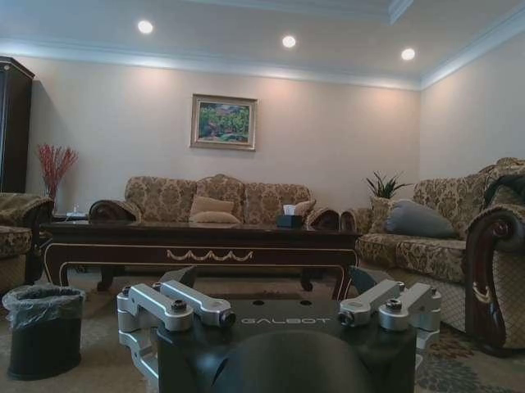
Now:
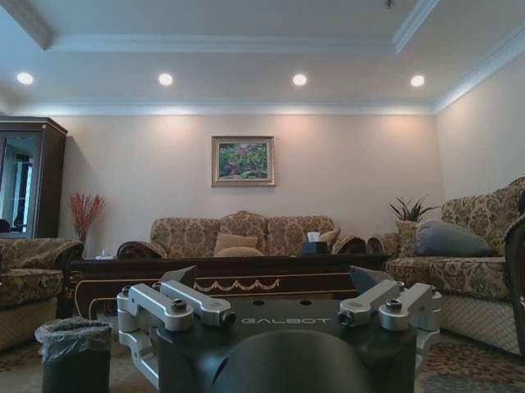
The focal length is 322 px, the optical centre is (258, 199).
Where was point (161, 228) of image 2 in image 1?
[136, 186]
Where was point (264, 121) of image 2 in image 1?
[249, 82]
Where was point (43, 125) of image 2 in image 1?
[6, 66]
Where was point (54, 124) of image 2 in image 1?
[19, 66]
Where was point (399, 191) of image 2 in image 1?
[376, 166]
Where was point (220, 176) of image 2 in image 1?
[199, 136]
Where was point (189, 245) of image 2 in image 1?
[165, 205]
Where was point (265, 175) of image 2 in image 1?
[245, 139]
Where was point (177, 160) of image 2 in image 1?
[155, 116]
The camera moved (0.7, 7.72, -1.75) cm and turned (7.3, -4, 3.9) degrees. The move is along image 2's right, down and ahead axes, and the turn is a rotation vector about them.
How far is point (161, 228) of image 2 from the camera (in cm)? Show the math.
In image 1: (136, 186)
Lens distortion: small
Without the rotation = (136, 186) rotated by (-7.3, 4, -3.9) degrees = (161, 234)
Disparity in y = 234 - 228 = 6 px, too small to triangulate
Estimated depth ~ 357.7 cm
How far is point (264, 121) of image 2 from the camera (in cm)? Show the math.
In image 1: (249, 82)
Lens distortion: small
Without the rotation = (249, 82) rotated by (-7.3, 4, -3.9) degrees = (265, 127)
Disparity in y = 127 - 121 = 6 px, too small to triangulate
Estimated depth ~ 420.4 cm
